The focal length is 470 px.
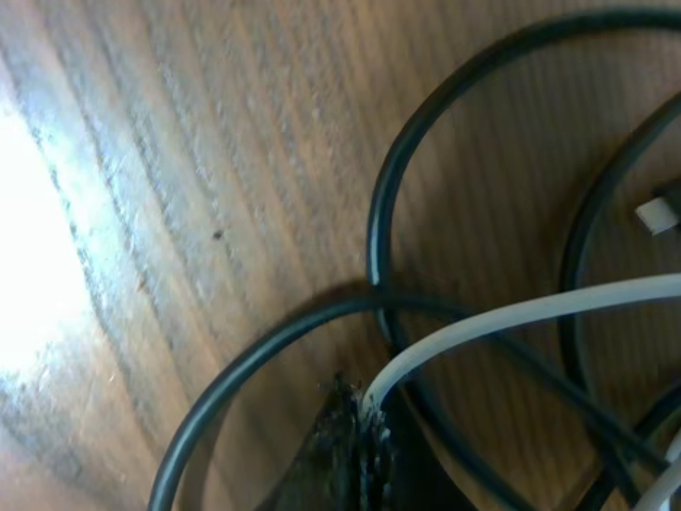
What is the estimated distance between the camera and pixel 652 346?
0.127 metres

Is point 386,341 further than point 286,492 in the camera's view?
Yes

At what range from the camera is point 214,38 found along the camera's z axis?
0.292 ft

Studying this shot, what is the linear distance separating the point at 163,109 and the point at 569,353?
0.110 m

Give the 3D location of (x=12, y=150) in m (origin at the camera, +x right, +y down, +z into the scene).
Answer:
(-0.059, -0.019, 0.085)

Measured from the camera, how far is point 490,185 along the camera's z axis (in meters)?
0.107

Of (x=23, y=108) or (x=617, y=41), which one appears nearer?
(x=23, y=108)

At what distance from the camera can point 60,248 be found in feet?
0.296

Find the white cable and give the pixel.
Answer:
(591, 296)

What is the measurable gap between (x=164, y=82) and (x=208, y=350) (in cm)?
5.4

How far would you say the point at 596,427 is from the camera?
12.1 centimetres

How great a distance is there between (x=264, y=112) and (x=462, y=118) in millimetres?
43

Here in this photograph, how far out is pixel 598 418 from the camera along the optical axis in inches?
4.68

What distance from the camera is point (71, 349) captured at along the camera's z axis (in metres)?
0.094

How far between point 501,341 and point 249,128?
76 millimetres

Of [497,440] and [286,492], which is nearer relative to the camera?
[286,492]

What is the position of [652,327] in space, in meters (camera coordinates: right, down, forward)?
(0.086, 0.020, 0.126)

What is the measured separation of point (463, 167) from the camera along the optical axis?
0.344ft
